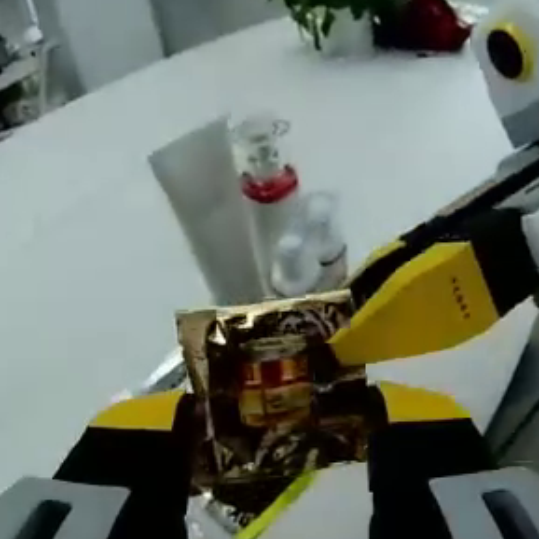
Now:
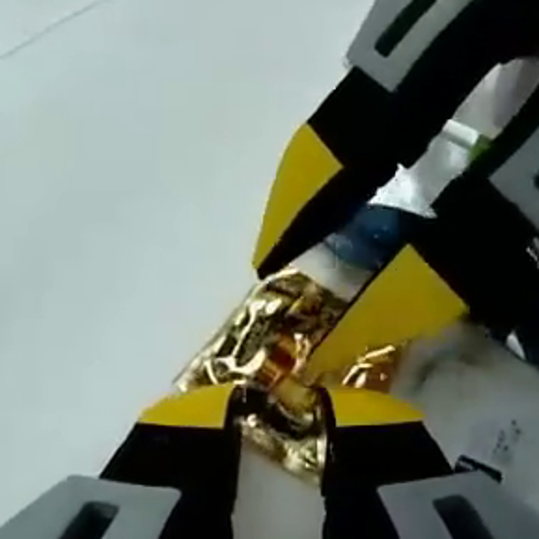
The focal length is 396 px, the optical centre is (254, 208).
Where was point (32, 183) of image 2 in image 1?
[21, 357]
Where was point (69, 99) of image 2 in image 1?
[47, 302]
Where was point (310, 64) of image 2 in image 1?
[181, 293]
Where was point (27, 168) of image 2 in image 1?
[19, 347]
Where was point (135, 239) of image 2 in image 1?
[57, 401]
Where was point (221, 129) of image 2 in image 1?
[111, 344]
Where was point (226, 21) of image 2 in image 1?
[150, 243]
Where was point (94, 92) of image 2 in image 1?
[60, 299]
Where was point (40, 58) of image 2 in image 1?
[39, 256]
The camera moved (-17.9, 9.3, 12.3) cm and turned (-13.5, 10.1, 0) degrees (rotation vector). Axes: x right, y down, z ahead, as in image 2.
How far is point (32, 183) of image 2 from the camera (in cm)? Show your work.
In image 1: (21, 357)
Lens distortion: too large to triangulate
Estimated depth ≈ 19.8 cm
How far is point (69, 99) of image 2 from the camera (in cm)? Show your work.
In image 1: (47, 302)
Lens distortion: too large to triangulate
Estimated depth ≈ 24.7 cm
